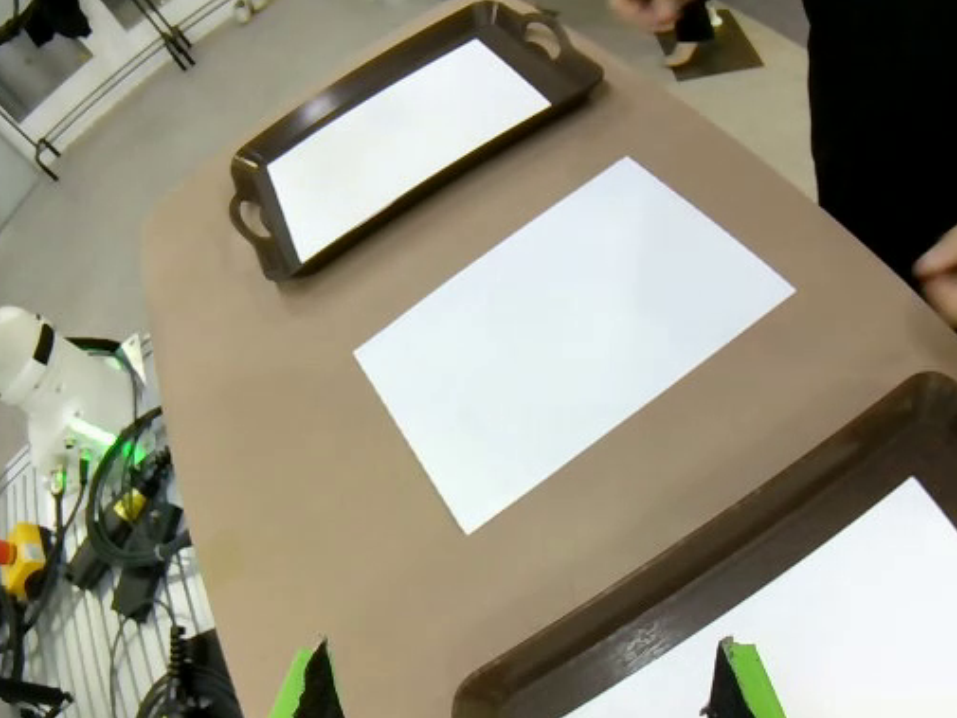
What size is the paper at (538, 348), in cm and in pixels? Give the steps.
Physical size ≈ 30.1 cm
Edge pixels: (410, 443), (712, 221)
Size in the image = √((712 - 410)² + (443 - 221)²) = 375 px
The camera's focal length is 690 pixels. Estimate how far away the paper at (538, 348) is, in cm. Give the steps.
Depth = focal length × physical size / size in the image = 690 × 30.1 / 375 = 55.4 cm
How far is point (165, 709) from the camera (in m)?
0.616
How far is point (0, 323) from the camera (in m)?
0.641
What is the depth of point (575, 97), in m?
0.601
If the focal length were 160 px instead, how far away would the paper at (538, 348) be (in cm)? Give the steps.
Depth = focal length × physical size / size in the image = 160 × 30.1 / 375 = 12.8 cm
